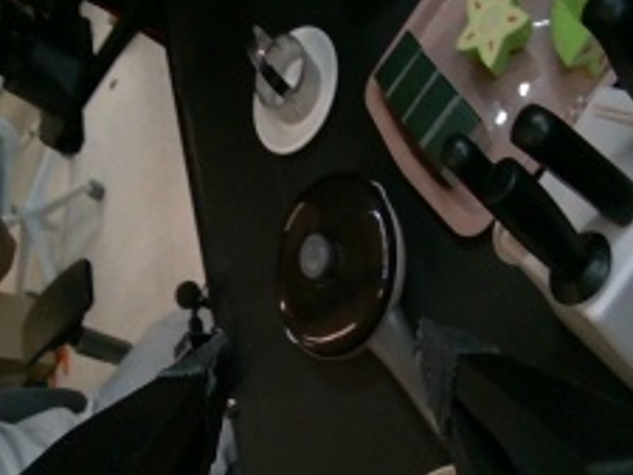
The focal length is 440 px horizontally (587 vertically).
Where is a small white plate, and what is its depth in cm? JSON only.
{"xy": [302, 113], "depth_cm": 41.9}
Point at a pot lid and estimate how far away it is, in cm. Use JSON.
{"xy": [333, 254], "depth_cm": 33.6}
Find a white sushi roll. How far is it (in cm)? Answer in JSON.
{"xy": [277, 57], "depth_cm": 40.4}
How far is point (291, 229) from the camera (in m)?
0.378
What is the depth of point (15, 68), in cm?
62.2
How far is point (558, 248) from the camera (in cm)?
16.2
